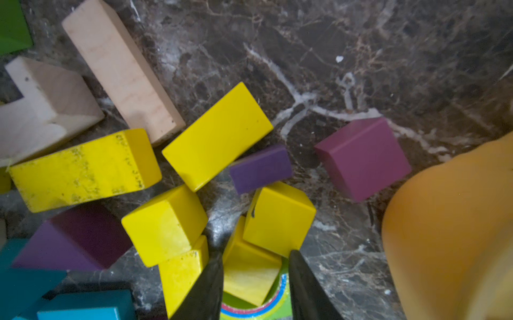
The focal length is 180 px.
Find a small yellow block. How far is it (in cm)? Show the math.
Location: (250, 279)
Opposite edges: (225, 250), (277, 275)
Size in pixels = sqrt((277 - 225)^2 + (275 - 250)^2) = 58 px
Real size ≈ 3.1 cm
Distance = focal length * real size / size in pixels = 180 * 3.1 / 58 = 9.6 cm
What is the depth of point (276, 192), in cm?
9.3
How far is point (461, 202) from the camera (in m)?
0.074
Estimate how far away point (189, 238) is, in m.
0.097
